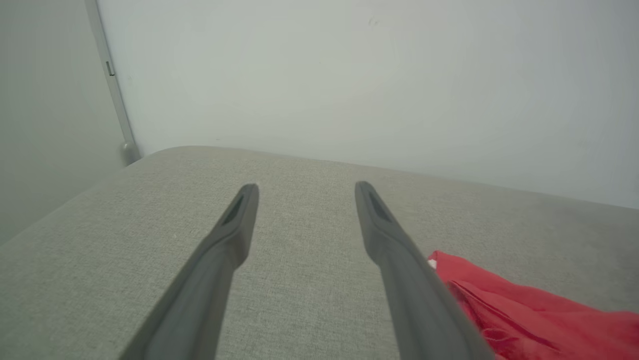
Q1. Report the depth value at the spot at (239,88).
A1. 61.9 cm.

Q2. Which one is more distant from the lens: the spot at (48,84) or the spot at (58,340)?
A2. The spot at (48,84).

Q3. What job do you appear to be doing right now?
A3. I seem to be handling a piece of red cloth, though I'm not holding it yet.

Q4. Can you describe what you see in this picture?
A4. Two grey gripper fingers reach out over a grey fabric-like surface, with a crumpled red cloth at the lower right and a pale wall behind.

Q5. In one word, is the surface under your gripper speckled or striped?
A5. Speckled

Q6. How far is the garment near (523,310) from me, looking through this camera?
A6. 19.5 cm.

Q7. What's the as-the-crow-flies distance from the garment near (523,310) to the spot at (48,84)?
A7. 86.6 cm.

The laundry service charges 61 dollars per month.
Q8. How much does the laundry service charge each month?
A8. The laundry service charges 61 dollars per month.

